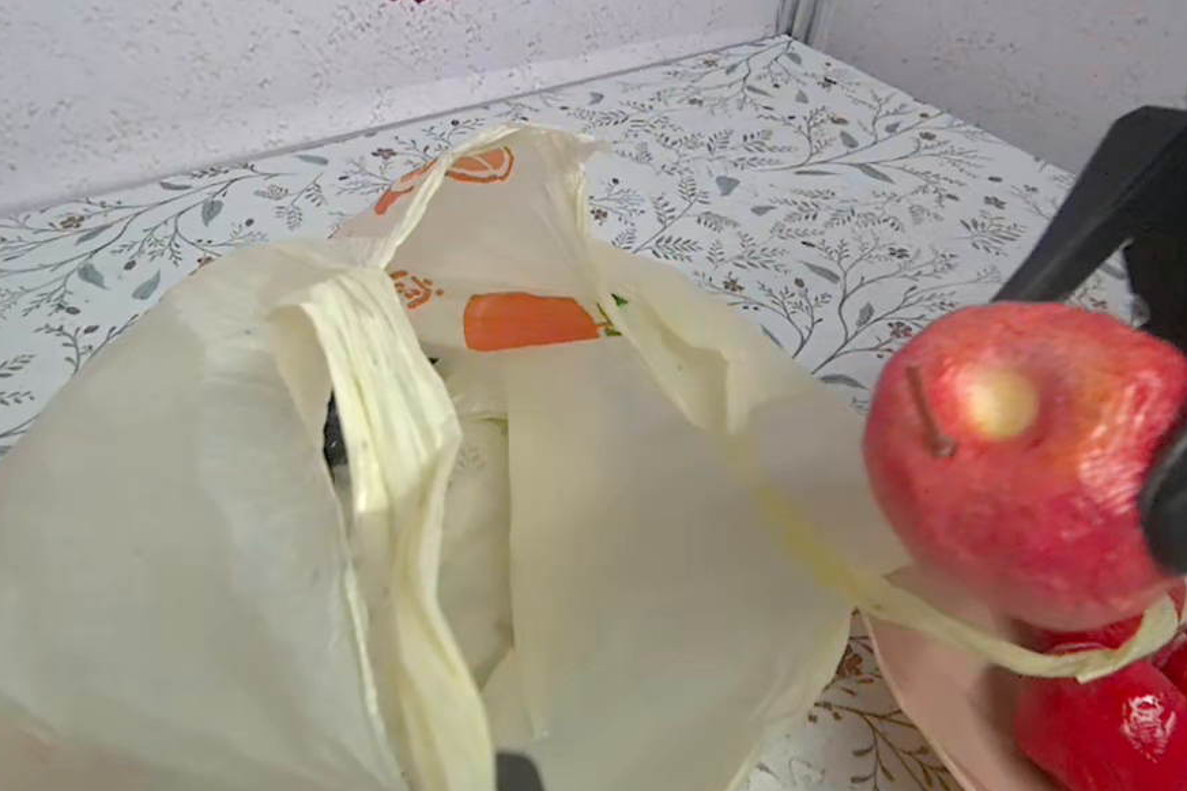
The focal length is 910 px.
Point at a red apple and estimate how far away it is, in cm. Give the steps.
Pixel: (1029, 403)
Edges: (1004, 612), (1043, 305)
Apparent size = √((1043 − 1004)² + (612 − 305)²) = 309 px
True size ≈ 5.3 cm
Distance from the camera = focal length × true size / apparent size = 910 × 5.3 / 309 = 15.6 cm
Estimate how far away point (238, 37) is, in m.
0.701
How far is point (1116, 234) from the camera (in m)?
0.206
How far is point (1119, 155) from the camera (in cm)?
21.7
